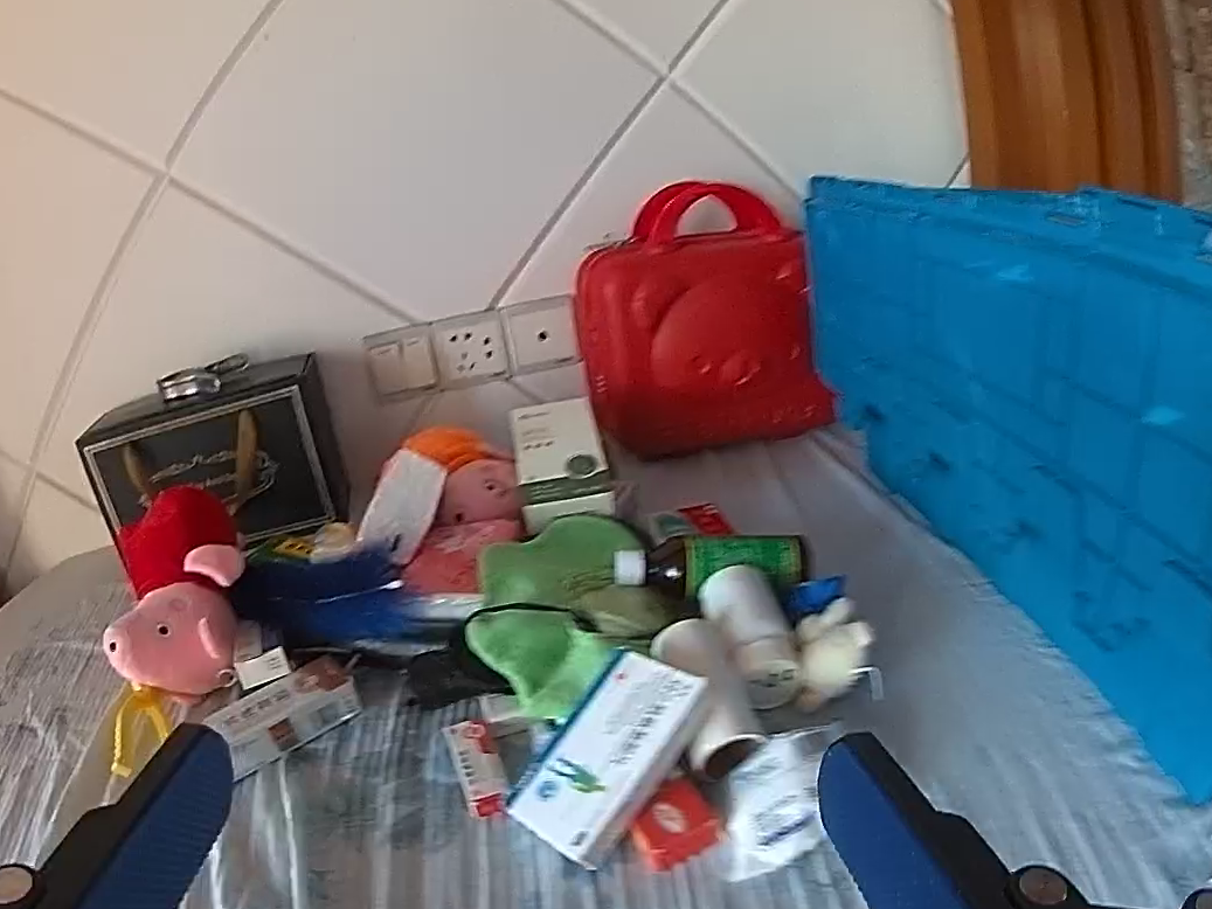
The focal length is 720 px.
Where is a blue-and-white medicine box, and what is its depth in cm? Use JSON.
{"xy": [609, 756], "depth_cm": 36.4}
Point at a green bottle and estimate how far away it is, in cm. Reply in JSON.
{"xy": [736, 555], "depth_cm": 49.5}
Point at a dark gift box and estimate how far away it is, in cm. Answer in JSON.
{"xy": [212, 449], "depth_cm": 68.4}
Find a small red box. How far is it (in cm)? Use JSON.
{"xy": [674, 825], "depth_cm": 34.0}
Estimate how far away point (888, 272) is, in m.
0.46
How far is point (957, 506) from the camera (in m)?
0.45
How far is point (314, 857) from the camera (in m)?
0.38
